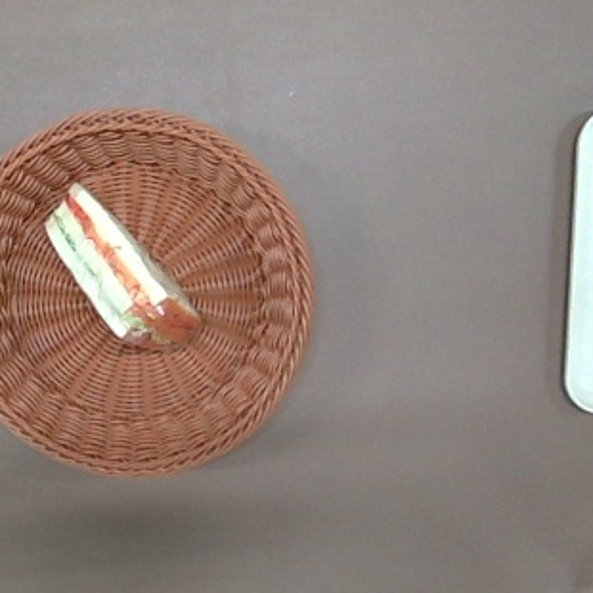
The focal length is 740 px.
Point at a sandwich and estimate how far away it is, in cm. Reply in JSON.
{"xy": [123, 268], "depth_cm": 53.8}
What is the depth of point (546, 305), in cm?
65.2
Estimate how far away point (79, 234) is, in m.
0.571
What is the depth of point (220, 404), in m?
0.633
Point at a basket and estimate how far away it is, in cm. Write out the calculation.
Position in the image: (2, 341)
Edges: (130, 111), (130, 475)
Apparent size = 475 − 111 = 364 px
Physical size ≈ 28.9 cm
Depth = focal length × physical size / apparent size = 740 × 28.9 / 364 = 58.8 cm
